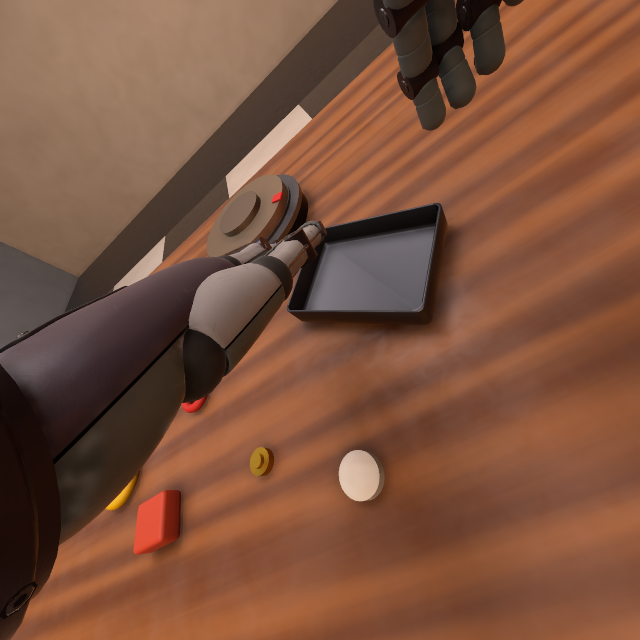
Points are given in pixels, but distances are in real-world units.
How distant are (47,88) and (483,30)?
211.75 inches

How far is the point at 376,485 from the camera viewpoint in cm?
21.6

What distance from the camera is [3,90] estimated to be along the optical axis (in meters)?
3.326

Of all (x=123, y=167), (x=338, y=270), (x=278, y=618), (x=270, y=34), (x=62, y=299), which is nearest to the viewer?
(x=278, y=618)

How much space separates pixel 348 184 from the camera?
0.423 meters

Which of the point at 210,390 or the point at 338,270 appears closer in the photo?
the point at 210,390

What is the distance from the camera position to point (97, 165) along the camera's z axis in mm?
4081

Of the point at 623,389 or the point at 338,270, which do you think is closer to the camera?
the point at 623,389

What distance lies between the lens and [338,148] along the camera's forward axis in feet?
1.587

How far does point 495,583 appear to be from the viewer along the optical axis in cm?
16.8

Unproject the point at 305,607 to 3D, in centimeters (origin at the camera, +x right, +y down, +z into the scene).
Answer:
(-1.1, 21.9, 21.7)

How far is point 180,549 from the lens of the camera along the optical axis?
0.306m

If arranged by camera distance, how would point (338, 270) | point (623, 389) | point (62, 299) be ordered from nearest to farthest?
point (623, 389) < point (338, 270) < point (62, 299)

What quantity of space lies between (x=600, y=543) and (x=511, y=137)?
34.6 centimetres

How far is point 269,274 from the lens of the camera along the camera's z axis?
112mm

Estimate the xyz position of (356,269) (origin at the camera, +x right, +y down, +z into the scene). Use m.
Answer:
(0.043, -0.060, 0.335)

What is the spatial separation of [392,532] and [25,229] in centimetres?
643.4

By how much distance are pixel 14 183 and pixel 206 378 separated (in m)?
6.060

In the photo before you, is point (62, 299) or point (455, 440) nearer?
point (455, 440)

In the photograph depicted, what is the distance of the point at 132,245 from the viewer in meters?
4.018

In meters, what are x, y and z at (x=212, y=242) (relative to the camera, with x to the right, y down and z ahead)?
(-0.185, -0.133, 0.489)

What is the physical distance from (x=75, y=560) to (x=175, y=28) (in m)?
4.979

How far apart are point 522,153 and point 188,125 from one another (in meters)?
5.018
